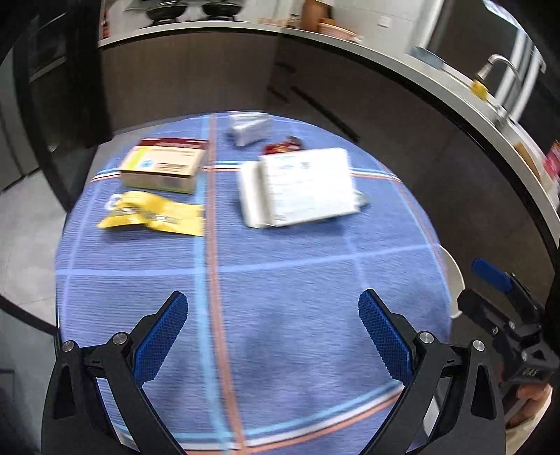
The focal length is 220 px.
Please estimate how far the blue plaid cloth at <280, 280> lies from the white flat box at <298, 187>. Reply in plain English.
Somewhere around 9.7 centimetres.
Please estimate how far the small silver packet at <248, 127> lies from the dark curved kitchen counter at <350, 87>. Reply in plain English.
Somewhere around 77.4 centimetres.
Please estimate how far the yellow wrapper at <153, 213> lies from the red wrapper at <283, 147>. Reply in plain English.
Somewhere around 18.6 centimetres.
Before I do anything, I need to know how wide the white flat box at <298, 187> is. Reply in plain English.
Probably around 7.8 centimetres.
